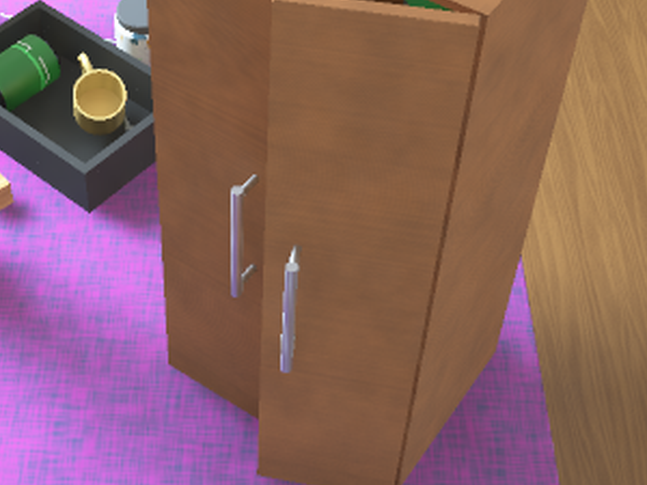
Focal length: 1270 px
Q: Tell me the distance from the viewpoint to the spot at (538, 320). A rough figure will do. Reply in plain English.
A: Looks like 2.4m.
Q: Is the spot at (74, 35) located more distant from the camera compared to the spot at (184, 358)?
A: Yes.
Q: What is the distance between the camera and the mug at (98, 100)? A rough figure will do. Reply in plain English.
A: 1.7m.
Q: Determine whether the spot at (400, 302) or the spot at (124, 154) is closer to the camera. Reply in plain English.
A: I'd say the spot at (400, 302).
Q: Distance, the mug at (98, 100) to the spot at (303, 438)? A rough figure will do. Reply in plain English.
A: I'd say 0.6m.
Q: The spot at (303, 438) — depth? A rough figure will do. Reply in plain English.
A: Maybe 1.3m.
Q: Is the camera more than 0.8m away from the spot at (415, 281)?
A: Yes.
